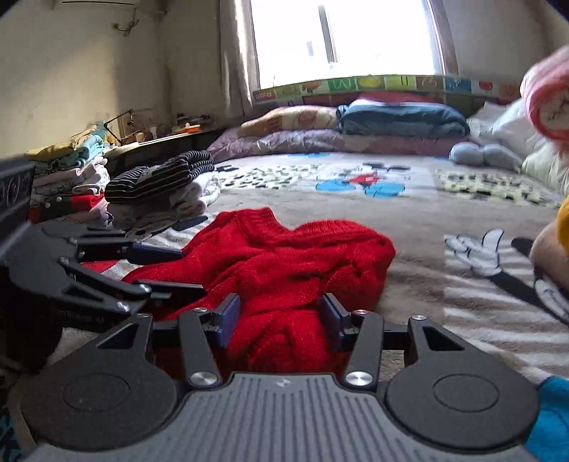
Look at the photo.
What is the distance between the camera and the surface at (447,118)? Around 85.7 centimetres.
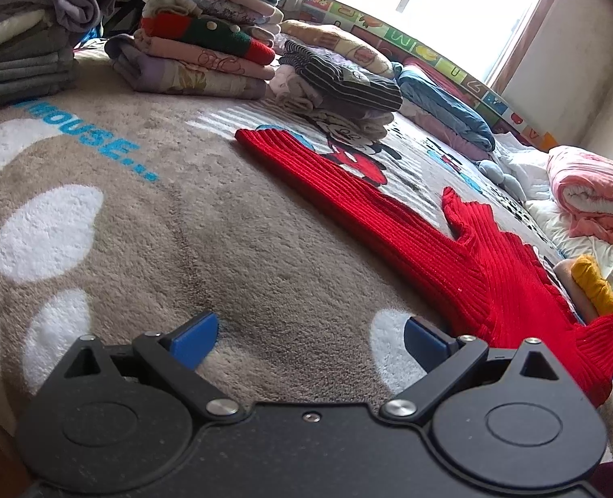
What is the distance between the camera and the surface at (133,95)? Around 28.0 centimetres.
